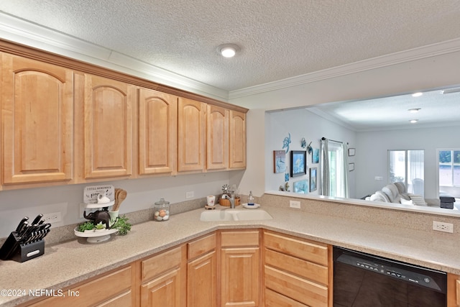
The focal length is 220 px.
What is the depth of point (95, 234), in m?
1.606
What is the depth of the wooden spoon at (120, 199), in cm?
185.7
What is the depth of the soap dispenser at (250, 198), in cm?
275.6
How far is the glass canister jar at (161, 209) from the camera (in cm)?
219.5
